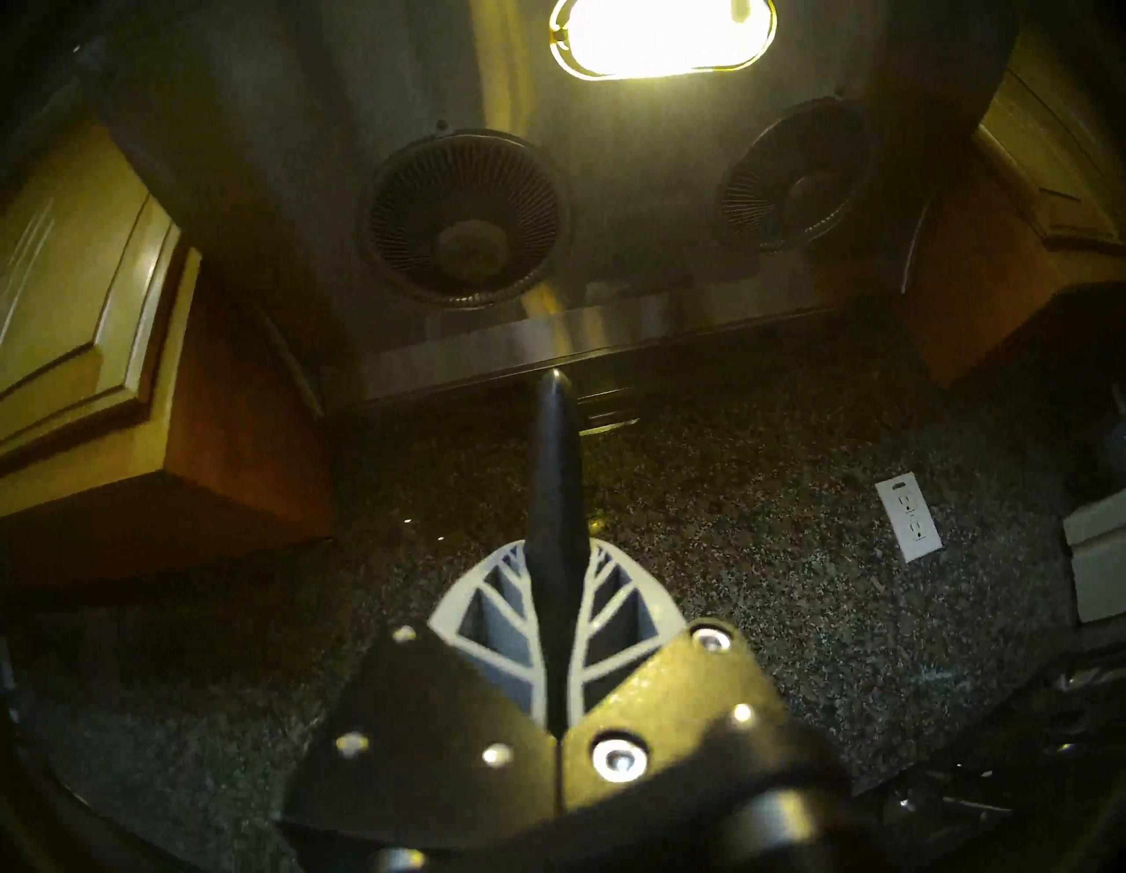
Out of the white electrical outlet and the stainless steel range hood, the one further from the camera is the white electrical outlet.
